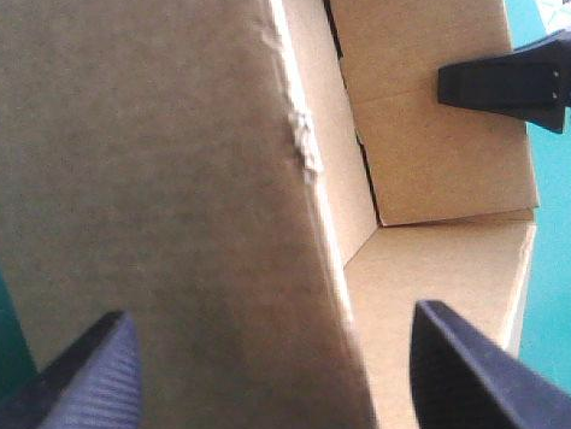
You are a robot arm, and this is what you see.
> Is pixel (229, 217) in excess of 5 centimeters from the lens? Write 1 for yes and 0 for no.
1
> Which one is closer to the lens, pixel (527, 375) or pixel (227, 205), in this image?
pixel (527, 375)
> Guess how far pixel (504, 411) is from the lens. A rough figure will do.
8 centimeters
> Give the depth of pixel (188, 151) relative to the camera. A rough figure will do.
12 centimeters
